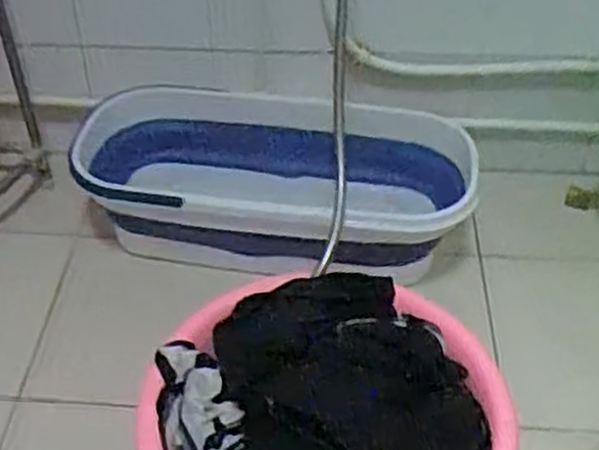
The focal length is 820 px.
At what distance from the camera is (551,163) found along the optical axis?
1326 millimetres

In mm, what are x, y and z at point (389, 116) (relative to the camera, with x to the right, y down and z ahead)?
(135, -162, 1221)

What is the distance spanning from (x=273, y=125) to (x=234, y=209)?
242mm

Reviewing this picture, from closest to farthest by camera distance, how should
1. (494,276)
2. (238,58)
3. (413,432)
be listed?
(413,432), (494,276), (238,58)

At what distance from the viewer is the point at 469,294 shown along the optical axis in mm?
1198

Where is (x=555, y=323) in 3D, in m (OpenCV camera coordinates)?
(0.363, 0.140, 1.161)

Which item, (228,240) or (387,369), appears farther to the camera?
(228,240)

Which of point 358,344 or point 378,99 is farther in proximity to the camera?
point 378,99

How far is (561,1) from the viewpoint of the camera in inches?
45.53

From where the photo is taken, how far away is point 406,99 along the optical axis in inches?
51.92

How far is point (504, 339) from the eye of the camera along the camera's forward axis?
1.172 metres

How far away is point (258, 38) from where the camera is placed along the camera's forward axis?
126.6cm

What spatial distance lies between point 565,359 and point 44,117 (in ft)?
3.002

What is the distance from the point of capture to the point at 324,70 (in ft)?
4.249

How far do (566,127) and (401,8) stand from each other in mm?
339

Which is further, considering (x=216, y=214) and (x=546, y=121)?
(x=546, y=121)

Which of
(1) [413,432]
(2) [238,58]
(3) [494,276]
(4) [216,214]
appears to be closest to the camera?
(1) [413,432]

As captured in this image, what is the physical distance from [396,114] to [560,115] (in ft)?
0.886

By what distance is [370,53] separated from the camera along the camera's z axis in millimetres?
1219

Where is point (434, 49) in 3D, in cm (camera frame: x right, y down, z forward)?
(20.2, -26.2, 122.7)

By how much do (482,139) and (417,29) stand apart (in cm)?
24.8

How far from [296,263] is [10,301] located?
17.36 inches

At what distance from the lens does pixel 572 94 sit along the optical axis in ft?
4.110
